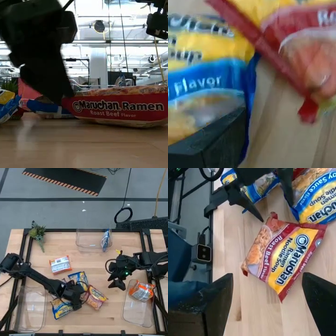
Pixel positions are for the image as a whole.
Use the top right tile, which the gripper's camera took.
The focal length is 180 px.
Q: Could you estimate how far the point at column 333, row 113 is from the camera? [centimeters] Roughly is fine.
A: approximately 13 cm
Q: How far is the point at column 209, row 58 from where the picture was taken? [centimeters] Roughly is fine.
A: approximately 11 cm
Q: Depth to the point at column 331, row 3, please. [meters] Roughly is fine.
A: approximately 0.11 m
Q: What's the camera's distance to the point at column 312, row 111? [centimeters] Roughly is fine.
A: approximately 11 cm
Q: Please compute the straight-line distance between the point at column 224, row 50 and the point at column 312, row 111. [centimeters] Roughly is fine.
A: approximately 7 cm
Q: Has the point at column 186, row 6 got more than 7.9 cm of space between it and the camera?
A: yes
